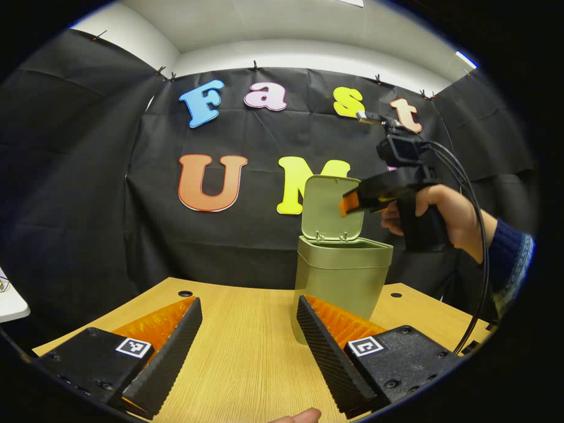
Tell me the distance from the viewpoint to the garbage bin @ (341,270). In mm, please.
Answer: Approx. 339 mm
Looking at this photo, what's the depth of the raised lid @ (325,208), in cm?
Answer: Approx. 53.1 cm
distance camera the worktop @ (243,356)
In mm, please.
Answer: Approx. 291 mm
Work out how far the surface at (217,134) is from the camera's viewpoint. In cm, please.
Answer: Approx. 82.1 cm
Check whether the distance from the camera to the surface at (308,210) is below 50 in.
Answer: Yes
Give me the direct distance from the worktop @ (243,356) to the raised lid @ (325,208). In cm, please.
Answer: Approx. 45.6 cm
